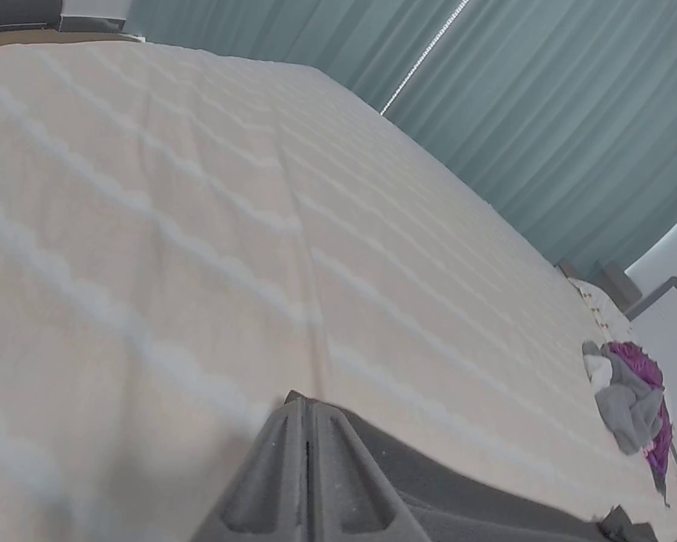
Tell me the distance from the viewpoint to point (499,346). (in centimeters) 37.8
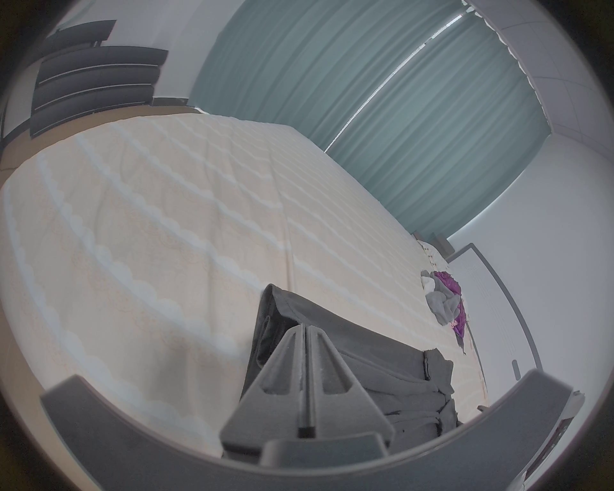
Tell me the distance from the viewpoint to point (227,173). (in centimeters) 27.5
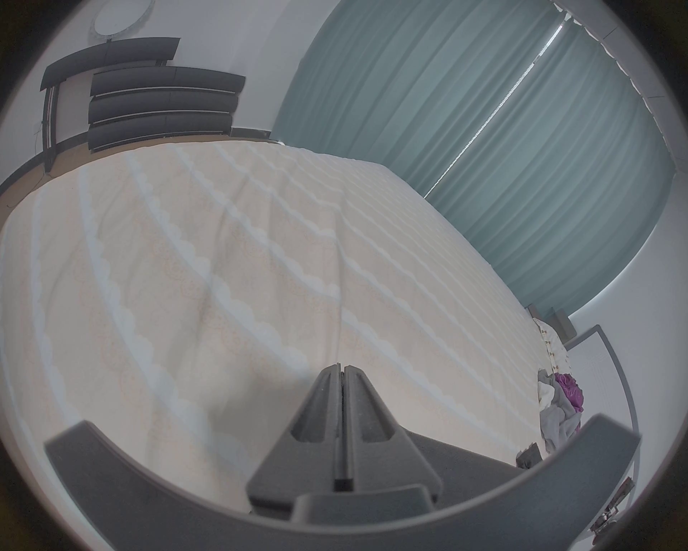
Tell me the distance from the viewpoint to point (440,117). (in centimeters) 98.0
